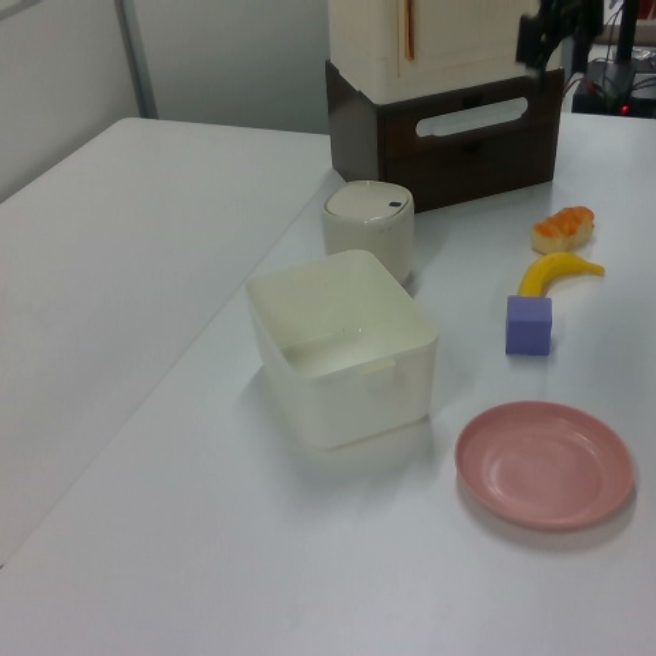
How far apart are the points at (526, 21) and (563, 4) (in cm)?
5.5
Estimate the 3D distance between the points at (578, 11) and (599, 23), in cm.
6.1
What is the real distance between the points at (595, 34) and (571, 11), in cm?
7.5
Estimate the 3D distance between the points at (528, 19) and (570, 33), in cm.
8.0
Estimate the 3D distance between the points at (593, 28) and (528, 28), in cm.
14.0
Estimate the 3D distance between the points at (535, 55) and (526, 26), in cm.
3.6
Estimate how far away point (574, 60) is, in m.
1.12
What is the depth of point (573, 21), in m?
1.06
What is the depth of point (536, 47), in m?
1.03
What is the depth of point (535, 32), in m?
1.01
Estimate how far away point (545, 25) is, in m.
1.03
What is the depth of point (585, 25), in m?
1.07
